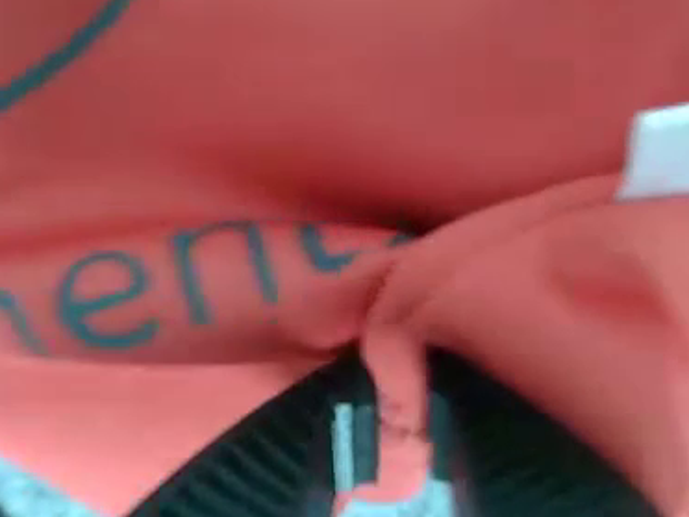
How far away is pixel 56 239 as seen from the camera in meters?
0.121

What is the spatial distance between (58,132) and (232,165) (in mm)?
23

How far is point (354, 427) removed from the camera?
120mm

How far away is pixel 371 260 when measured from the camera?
0.397 feet

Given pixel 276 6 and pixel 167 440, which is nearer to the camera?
pixel 276 6

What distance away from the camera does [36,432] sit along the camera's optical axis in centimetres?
13.2

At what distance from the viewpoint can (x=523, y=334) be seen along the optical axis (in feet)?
0.407

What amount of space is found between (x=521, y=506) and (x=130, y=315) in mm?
62

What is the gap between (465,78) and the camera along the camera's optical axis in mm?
115

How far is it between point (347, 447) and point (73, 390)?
4.1 centimetres

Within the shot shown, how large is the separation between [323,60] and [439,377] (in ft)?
0.158

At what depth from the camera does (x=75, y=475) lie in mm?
136

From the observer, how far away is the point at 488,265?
123mm

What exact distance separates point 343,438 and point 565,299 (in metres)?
0.039

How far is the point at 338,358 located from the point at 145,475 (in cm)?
3.5

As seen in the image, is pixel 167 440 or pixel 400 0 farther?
pixel 167 440

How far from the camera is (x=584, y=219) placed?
122 millimetres

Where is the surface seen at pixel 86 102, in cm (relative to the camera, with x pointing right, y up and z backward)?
(-3.4, 2.1, -11.3)

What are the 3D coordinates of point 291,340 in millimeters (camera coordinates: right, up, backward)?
(-8, -12, -127)

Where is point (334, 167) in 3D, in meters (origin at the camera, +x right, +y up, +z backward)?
(-0.001, 0.013, -0.120)
